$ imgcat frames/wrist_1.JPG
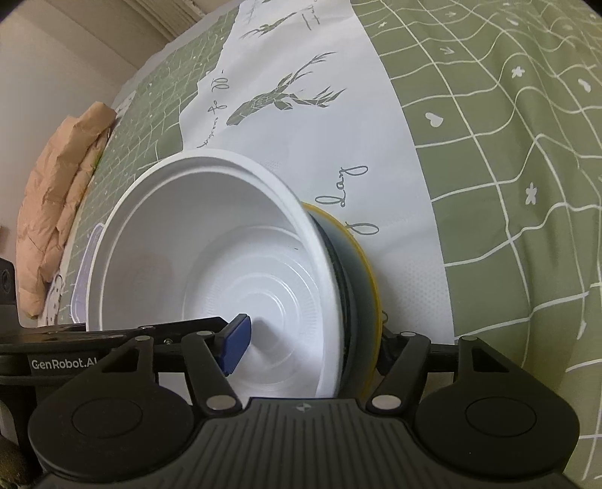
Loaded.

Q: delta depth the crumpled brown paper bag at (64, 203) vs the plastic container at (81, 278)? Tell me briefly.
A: Estimated 0.292 m.
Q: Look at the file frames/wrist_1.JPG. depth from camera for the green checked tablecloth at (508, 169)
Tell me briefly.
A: Roughly 0.152 m.
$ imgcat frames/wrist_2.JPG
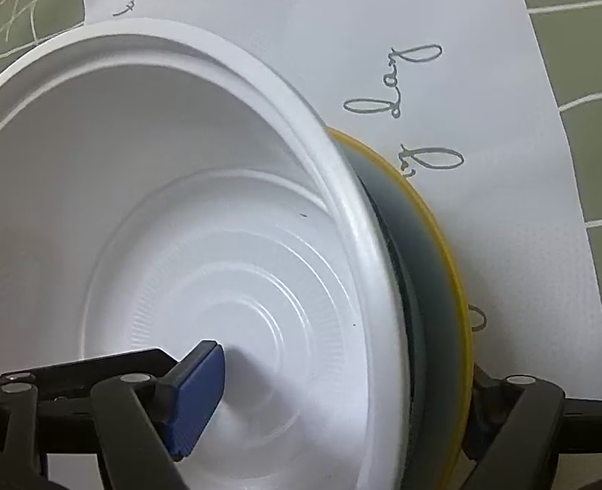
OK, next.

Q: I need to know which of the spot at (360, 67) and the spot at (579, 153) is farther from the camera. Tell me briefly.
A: The spot at (360, 67) is deeper.
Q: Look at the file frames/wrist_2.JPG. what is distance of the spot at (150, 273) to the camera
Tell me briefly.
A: Estimated at 0.163 m.
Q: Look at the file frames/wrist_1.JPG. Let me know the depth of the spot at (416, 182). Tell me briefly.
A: Approximately 0.188 m.
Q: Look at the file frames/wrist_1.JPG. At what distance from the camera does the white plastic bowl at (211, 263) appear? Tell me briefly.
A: Estimated at 0.160 m.
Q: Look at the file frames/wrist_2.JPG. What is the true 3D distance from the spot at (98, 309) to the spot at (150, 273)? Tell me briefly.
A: About 0.022 m, straight-line.
